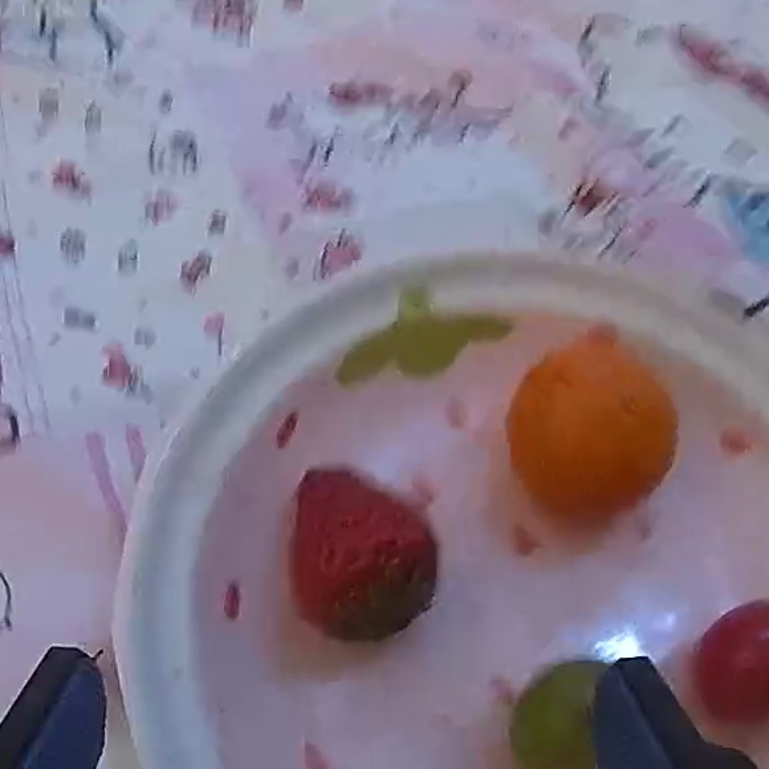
> Would the green fruit near column 550, row 717 have to shift right in the image to move horizontally toward the strawberry near column 358, row 544?
no
> Turning the picture a quarter turn counterclockwise, is the green fruit near column 550, row 717 then above or below the red tomato near column 756, row 664?
below
> If the photo were flipped upside down, which of the strawberry near column 358, row 544 or the red tomato near column 756, row 664 would end up nearer the bottom edge?
the strawberry
